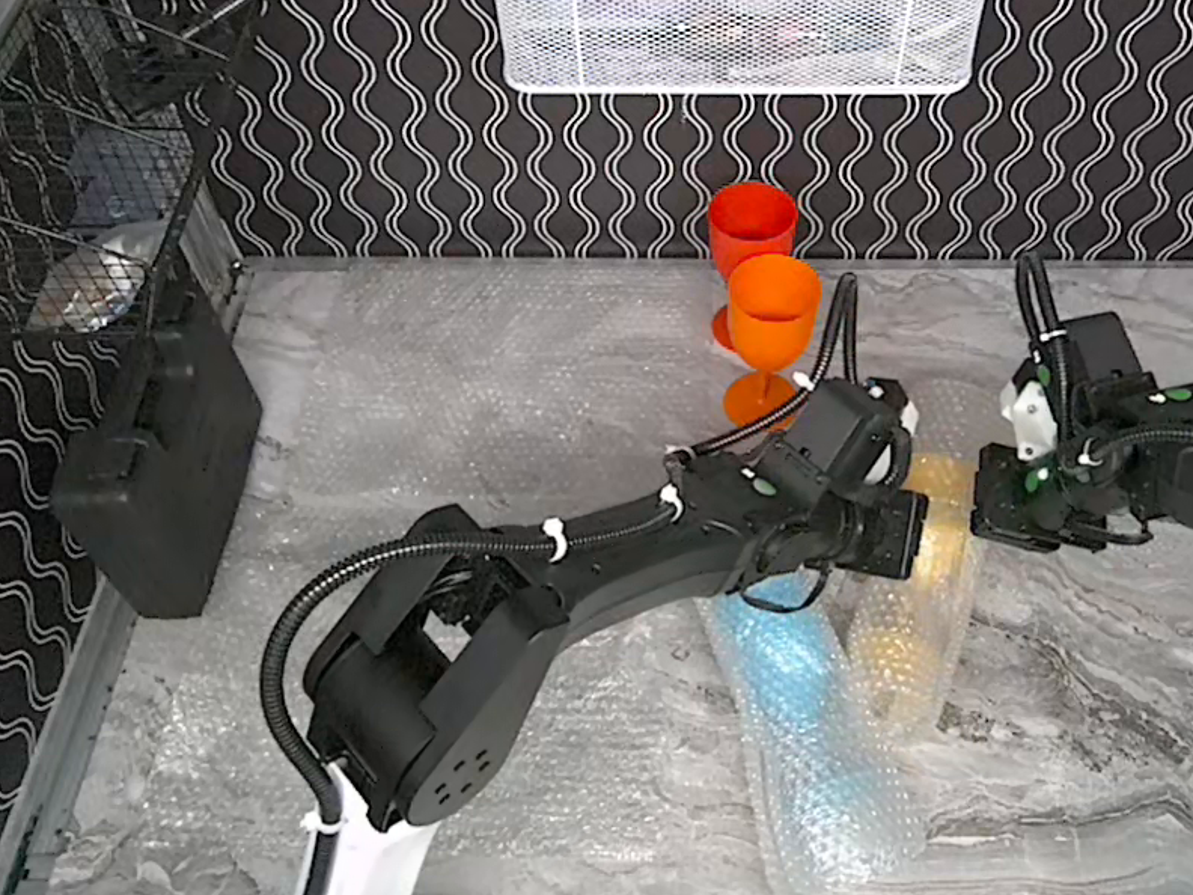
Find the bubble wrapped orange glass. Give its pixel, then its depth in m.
(643, 785), 0.878 m
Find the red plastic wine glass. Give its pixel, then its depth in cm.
(755, 217), 108.4 cm
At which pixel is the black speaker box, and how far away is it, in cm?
(152, 494), 83.0 cm
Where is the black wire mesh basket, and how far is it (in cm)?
(54, 187), 95.5 cm
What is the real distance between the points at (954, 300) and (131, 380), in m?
0.797
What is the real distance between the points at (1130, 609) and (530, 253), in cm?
71.7
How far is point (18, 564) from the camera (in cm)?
92.2
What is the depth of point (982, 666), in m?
0.945
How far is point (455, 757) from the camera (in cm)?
51.4
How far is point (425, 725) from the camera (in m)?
0.518
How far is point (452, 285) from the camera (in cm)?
120.8
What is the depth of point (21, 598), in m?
0.914
